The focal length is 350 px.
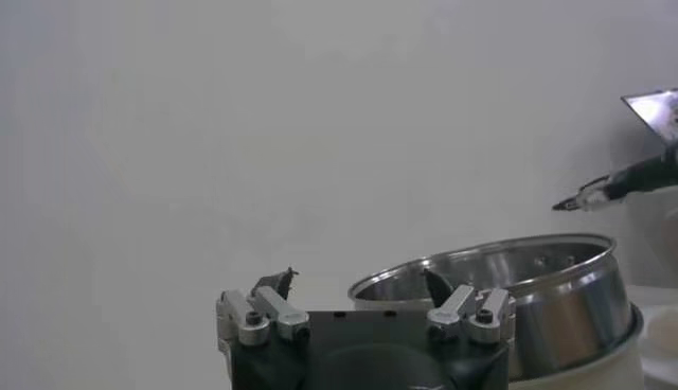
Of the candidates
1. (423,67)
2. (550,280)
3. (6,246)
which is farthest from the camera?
(423,67)

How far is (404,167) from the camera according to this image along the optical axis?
0.754 metres

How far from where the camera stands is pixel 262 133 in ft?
2.249

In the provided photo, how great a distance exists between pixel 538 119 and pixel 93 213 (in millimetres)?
986

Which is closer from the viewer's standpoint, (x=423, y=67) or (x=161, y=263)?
(x=161, y=263)

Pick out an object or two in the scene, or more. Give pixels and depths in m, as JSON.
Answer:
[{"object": "steamer", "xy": [567, 317], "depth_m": 0.278}]

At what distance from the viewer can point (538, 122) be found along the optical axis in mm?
859

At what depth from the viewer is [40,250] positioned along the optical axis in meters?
0.589

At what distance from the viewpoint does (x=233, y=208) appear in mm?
664

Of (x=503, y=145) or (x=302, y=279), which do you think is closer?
(x=302, y=279)

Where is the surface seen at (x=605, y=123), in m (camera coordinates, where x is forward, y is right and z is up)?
(0.916, 0.703, 0.194)

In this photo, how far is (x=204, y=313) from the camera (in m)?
0.641

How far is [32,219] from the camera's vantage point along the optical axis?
0.587 meters

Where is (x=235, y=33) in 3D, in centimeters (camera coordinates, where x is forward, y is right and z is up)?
(68.5, -20.8, 32.2)

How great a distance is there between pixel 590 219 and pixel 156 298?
998mm

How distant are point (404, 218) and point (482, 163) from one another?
0.237 m

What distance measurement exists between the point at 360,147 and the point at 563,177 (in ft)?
1.735

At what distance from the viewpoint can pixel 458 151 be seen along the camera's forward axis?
0.792 meters
